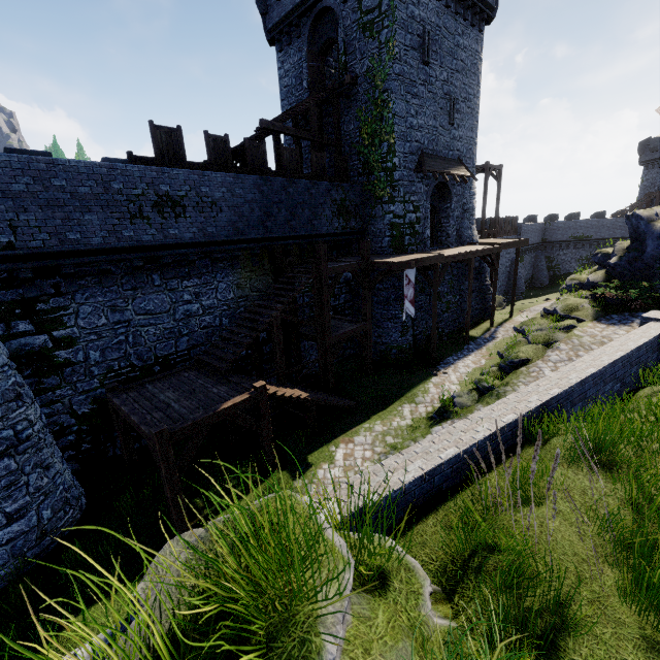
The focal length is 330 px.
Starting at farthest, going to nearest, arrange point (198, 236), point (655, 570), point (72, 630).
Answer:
point (198, 236) > point (72, 630) > point (655, 570)

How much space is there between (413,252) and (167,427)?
664 inches

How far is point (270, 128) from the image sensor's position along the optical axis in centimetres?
1555

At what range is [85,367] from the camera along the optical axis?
11.2 m

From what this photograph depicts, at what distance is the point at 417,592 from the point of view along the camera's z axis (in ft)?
9.05

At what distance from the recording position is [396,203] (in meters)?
18.6

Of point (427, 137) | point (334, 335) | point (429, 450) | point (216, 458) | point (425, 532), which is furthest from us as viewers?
point (427, 137)

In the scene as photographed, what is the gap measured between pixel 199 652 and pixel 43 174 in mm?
12216

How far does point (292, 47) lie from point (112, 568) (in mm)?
27367

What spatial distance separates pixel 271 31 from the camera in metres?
21.6

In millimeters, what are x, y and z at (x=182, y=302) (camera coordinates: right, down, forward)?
(-5935, -1096, 13234)

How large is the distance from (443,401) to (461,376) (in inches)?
161

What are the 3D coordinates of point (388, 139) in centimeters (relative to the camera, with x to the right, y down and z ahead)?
(311, -1015, 1761)

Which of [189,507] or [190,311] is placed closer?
[189,507]

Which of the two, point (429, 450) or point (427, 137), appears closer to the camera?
point (429, 450)

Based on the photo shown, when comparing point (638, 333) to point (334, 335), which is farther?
point (334, 335)

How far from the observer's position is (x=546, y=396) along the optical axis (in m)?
6.05

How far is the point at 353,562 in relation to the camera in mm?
2664

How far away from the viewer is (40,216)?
30.9 ft

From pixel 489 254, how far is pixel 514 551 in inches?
837

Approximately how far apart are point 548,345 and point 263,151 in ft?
52.1

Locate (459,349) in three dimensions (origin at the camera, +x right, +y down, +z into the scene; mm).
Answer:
(8015, 1182, 20438)

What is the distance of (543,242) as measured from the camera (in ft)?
148
